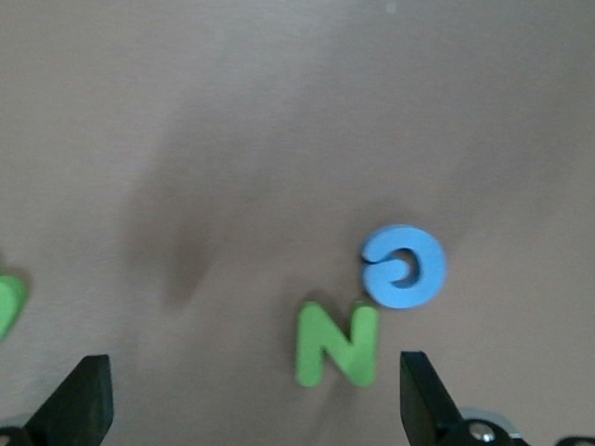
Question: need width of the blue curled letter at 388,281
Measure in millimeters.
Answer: 31

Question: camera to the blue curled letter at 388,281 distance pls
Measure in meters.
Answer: 0.183

